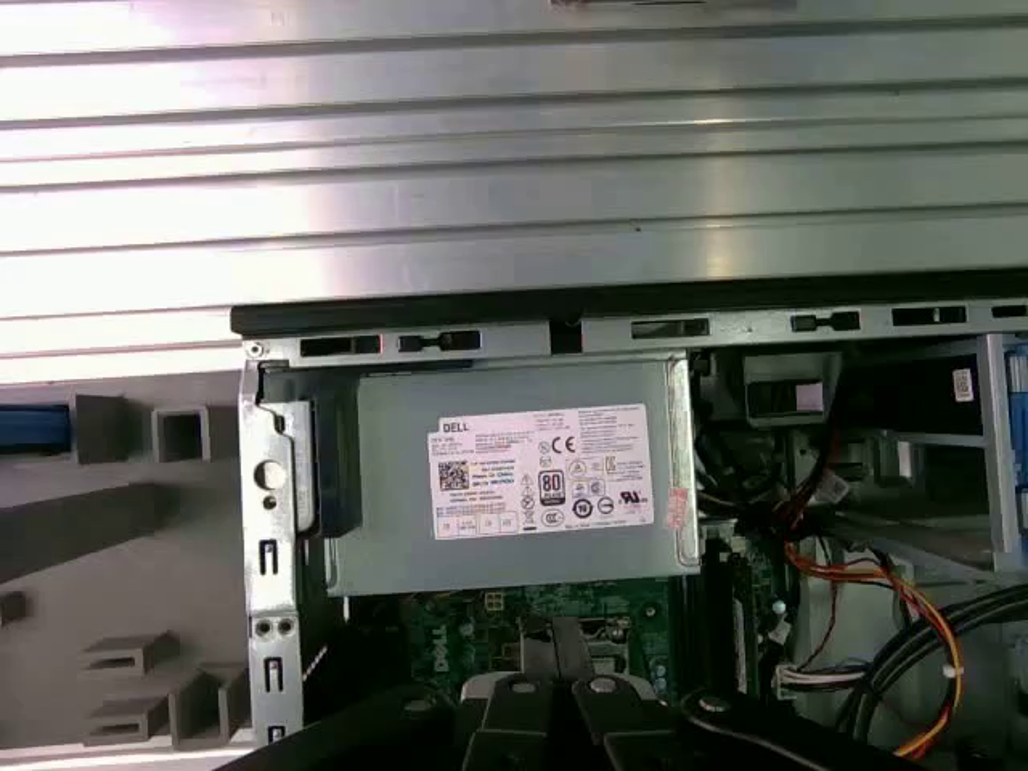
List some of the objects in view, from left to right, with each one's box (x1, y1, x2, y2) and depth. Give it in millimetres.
1. blue plastic part: [0, 405, 72, 455]; 312 mm
2. green circuit board: [400, 578, 676, 700]; 358 mm
3. black cable: [697, 490, 739, 519]; 359 mm
4. green circuit board: [728, 548, 779, 697]; 334 mm
5. orange cable: [785, 543, 964, 758]; 301 mm
6. black cable: [837, 586, 1028, 740]; 297 mm

